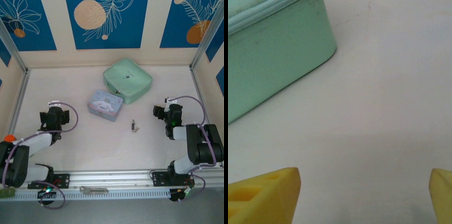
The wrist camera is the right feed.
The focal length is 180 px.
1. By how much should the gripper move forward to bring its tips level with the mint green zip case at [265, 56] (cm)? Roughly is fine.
11 cm
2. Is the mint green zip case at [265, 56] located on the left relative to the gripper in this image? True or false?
true
